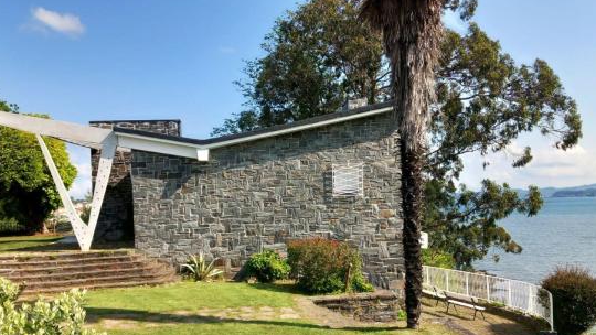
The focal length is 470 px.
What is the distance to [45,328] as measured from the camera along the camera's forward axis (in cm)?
363

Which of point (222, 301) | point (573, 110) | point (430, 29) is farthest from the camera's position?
point (573, 110)

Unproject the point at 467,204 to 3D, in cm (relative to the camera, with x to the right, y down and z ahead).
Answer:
(951, 208, 2677)

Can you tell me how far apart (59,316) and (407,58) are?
7978 millimetres

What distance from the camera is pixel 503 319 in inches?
592

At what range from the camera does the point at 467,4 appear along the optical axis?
26.7 meters

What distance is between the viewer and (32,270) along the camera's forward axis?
13.1m

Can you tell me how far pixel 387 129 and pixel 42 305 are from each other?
12.6 metres

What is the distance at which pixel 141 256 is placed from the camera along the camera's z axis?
14760 millimetres

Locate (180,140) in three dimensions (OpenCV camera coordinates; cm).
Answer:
(-368, -85, 1482)

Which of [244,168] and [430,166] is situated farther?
[430,166]

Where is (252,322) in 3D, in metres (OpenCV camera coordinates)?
(-0.97, 3.29, 10.06)

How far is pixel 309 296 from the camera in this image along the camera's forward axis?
1263 centimetres

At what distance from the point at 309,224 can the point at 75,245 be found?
8412 millimetres

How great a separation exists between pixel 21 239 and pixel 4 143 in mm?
5079

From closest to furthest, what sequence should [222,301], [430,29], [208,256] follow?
[430,29] → [222,301] → [208,256]

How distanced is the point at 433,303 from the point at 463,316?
6.57 ft

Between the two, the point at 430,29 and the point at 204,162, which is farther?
the point at 204,162

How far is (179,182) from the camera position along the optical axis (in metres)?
15.2

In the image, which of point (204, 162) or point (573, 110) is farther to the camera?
point (573, 110)

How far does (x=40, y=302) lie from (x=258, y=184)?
1145 centimetres

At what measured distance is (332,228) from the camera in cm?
1496

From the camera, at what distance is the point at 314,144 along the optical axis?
15.1 metres
